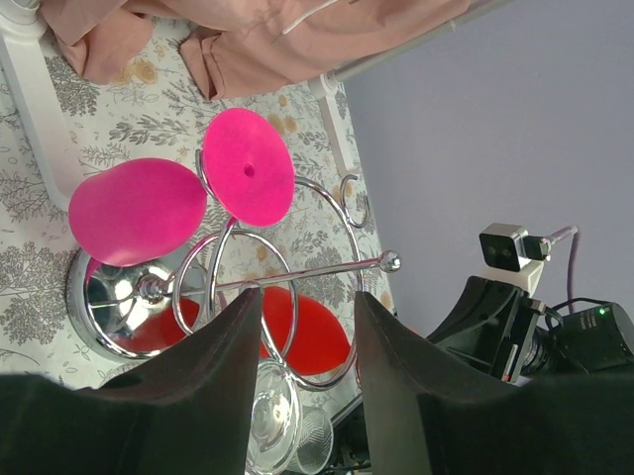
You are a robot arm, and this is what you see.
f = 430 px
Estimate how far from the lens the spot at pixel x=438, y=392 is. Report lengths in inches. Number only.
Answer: 2.5
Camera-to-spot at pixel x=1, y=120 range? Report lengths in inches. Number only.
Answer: 14.6
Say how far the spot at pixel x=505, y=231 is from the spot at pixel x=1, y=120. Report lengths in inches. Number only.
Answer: 18.7
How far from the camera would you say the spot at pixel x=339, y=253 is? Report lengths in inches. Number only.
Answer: 29.9
